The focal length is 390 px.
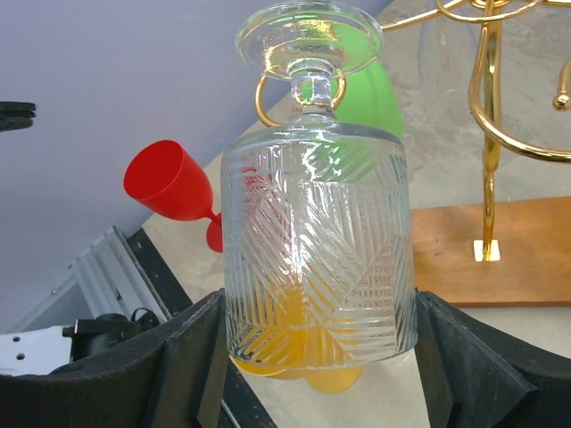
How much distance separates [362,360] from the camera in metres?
0.111

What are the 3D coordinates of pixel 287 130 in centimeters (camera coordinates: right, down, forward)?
(0.1, -2.5, 11.7)

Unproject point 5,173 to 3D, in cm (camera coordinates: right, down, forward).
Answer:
(-36.8, -5.3, 55.3)

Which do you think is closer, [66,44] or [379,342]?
[379,342]

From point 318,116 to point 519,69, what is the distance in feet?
1.796

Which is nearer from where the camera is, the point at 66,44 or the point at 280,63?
the point at 280,63

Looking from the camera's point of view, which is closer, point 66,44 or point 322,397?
point 322,397

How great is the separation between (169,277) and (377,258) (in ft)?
1.749

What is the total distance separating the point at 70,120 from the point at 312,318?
56.2 cm

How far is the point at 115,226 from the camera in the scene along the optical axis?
2.274 ft

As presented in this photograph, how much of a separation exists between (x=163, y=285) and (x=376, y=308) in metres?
0.537

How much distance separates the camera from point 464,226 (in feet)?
1.407

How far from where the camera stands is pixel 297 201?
0.114 meters

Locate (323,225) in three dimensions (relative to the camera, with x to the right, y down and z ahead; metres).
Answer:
(0.011, 0.003, 0.112)

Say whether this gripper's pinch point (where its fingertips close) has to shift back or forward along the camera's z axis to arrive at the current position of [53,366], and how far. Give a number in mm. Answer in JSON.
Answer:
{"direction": "forward", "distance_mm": 230}

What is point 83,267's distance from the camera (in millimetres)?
672

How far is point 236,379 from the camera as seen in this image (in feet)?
1.560

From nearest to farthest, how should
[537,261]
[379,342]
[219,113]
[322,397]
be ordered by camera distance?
[379,342]
[537,261]
[322,397]
[219,113]

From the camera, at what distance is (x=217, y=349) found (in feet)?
0.425

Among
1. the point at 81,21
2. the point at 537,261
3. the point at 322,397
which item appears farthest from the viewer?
the point at 81,21

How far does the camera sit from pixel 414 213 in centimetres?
46.4

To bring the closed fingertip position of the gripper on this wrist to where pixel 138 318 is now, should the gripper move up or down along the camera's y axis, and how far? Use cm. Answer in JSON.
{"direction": "down", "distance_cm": 10.8}

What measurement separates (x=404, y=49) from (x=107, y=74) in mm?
459

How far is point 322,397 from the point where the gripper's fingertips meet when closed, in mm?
323

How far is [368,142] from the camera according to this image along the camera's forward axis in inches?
4.63

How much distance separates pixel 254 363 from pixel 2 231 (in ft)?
2.020

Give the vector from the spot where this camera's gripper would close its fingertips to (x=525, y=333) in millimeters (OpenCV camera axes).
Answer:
(230, 85, 221)
